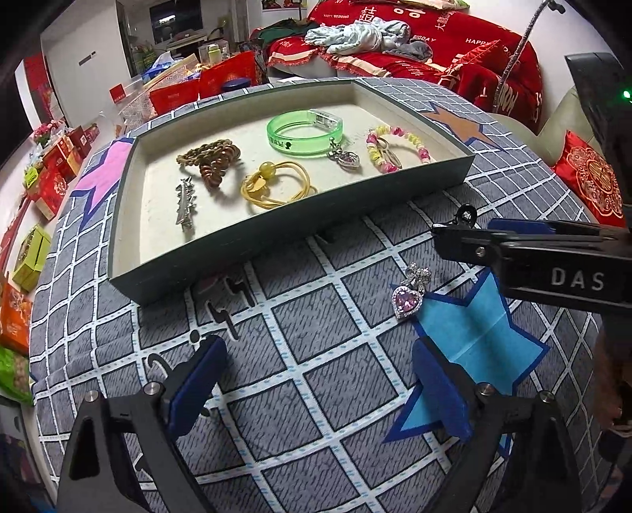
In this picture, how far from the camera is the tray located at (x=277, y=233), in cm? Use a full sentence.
The depth of the tray located at (x=277, y=233) is 13.7 centimetres.

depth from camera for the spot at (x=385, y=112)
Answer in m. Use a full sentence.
The z-distance from the camera to the spot at (x=385, y=112) is 0.243 metres.

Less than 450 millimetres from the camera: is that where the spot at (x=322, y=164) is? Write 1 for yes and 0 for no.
1

